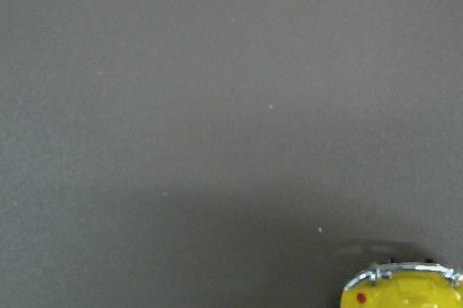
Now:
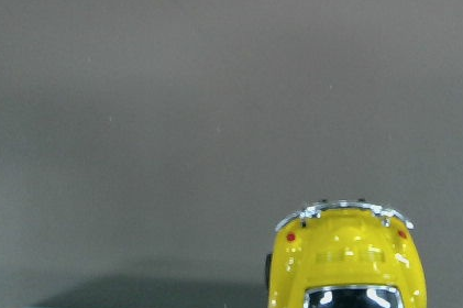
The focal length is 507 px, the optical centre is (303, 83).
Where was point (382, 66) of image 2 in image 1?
out of view
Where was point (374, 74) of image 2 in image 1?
out of view
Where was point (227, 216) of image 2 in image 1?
out of view
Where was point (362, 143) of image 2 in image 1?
out of view
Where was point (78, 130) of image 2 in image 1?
out of view
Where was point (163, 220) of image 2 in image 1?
out of view
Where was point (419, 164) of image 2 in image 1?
out of view
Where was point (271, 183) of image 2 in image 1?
out of view
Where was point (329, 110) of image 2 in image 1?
out of view
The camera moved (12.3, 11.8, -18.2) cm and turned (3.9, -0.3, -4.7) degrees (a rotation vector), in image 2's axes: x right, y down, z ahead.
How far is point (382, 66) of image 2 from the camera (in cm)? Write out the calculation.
Match in image 1: out of view, so can't triangulate
Depth by eye ≈ 34.9 cm
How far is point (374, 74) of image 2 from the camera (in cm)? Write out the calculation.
Match in image 1: out of view, so can't triangulate
Depth by eye ≈ 34.8 cm
